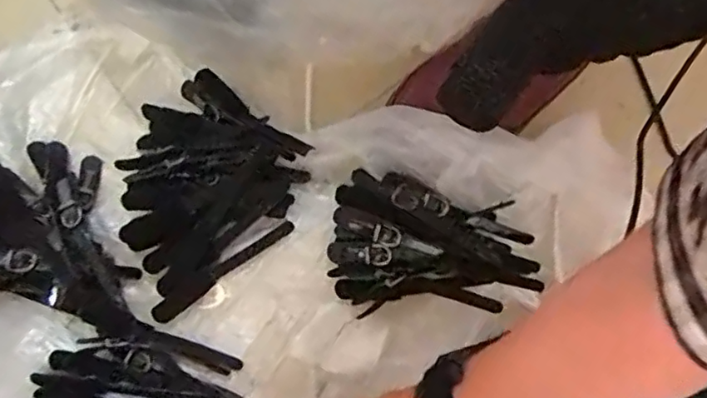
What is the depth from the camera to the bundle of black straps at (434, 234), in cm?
49.3
